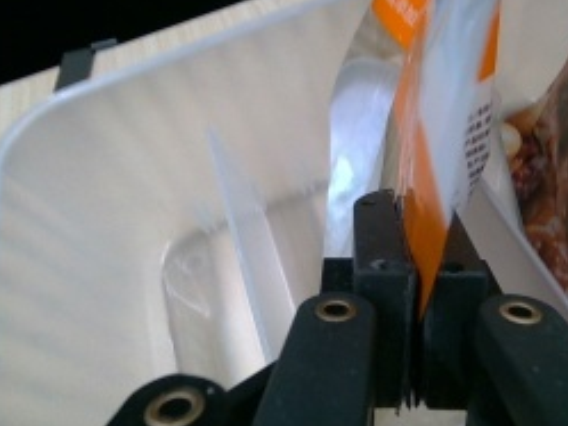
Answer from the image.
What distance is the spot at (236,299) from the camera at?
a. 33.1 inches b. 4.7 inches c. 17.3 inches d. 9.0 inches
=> d
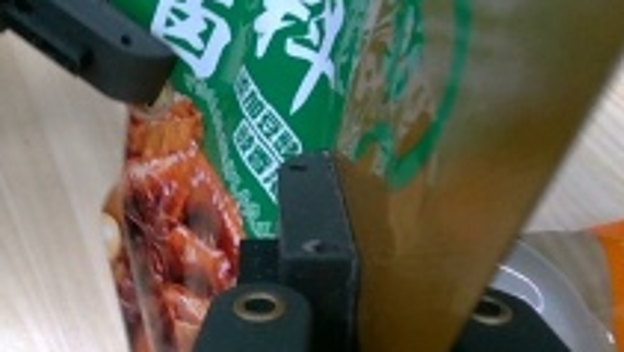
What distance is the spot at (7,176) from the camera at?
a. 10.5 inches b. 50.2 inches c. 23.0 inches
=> a
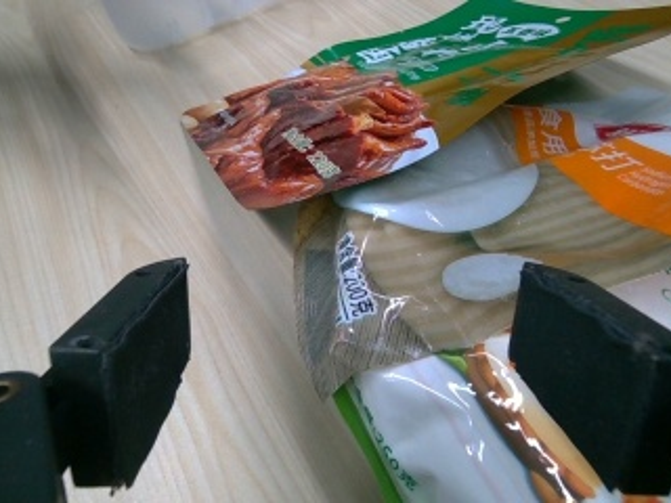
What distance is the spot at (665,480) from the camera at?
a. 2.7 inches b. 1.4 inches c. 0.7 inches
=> a
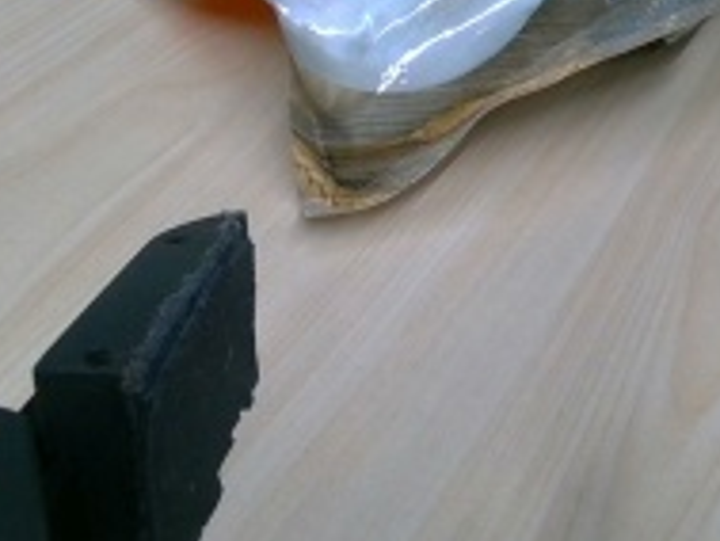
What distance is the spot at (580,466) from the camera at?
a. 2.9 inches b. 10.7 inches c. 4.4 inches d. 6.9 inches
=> d
